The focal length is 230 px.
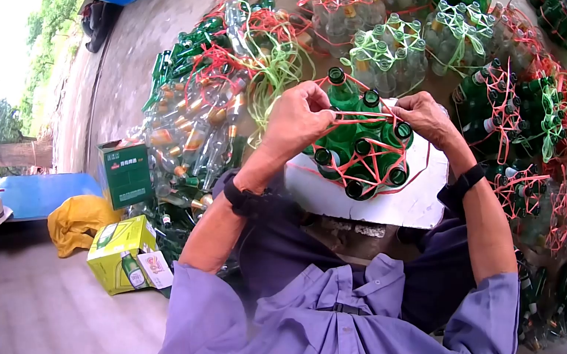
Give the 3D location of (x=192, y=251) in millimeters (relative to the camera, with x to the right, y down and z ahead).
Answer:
(-132, 108, 299)

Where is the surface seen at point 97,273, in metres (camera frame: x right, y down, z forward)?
(-0.762, 0.380, 0.635)

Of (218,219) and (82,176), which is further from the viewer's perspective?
(82,176)

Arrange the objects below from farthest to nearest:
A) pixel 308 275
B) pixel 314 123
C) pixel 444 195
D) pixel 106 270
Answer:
pixel 106 270 > pixel 308 275 > pixel 444 195 > pixel 314 123

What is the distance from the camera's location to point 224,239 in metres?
0.299

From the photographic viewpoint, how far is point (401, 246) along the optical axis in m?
0.694

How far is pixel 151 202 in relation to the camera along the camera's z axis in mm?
1121

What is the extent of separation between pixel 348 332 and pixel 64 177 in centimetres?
319.5

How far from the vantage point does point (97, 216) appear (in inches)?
39.86

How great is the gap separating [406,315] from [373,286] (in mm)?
97

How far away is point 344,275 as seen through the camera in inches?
16.19

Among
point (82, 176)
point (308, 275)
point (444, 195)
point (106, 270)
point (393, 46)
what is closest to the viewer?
point (444, 195)

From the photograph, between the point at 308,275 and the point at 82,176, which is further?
the point at 82,176

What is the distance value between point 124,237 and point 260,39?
104.6 cm

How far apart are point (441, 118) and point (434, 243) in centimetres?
25.8

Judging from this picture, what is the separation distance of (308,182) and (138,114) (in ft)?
4.483

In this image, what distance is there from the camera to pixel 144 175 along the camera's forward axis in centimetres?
89.4

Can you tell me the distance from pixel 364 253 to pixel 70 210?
154.8 centimetres

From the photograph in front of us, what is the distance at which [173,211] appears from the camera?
95.1 cm

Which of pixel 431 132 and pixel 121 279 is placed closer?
pixel 431 132

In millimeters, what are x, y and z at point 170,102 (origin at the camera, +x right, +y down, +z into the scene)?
(-545, -375, 970)

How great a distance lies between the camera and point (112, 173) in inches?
29.64

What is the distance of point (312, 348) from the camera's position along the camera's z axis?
0.240 metres
